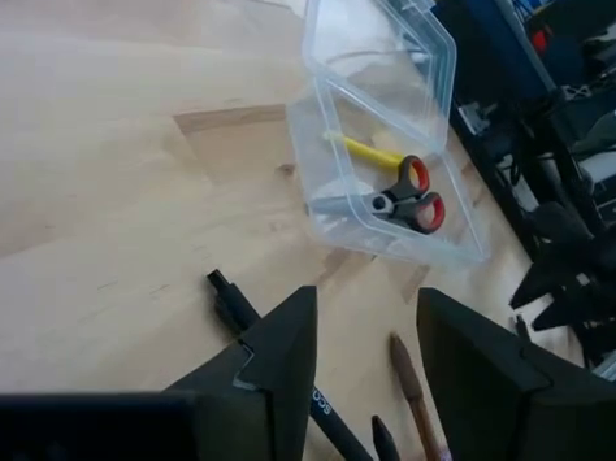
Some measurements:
Operator: Say how far the tool tip is from the red-handled scissors near column 412, row 205. Answer in a sentence.
Robot: Right now, the red-handled scissors near column 412, row 205 are 11.0 in from the gripper tips.
Operator: What is the projected distance from the fingertips to the yellow stick near column 364, row 151 along the approach direction? Answer in a sentence.
Robot: To be level with the yellow stick near column 364, row 151, the gripper must still advance 10.6 in.
